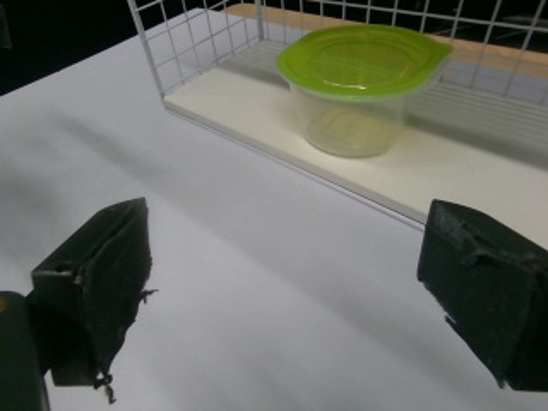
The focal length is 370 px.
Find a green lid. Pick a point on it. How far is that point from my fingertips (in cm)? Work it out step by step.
Where the fingertips would meet: pixel (277, 226), depth ≈ 11.2 cm
Green lid: pixel (362, 62), depth ≈ 25.1 cm
Ahead = object depth - fingertip depth = 25.1 - 11.2 = 13.9 cm
Right of the fingertips ≈ 6.9 cm
Down from the fingertips ≈ -10.3 cm
Distance = sqrt(ahead^2 + right^2 + down^2) = sqrt(13.9^2 + 6.9^2 + (-10.3)^2) = 18.6 cm
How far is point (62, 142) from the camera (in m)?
0.365
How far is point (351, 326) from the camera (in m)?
0.198
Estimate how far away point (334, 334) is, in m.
0.197
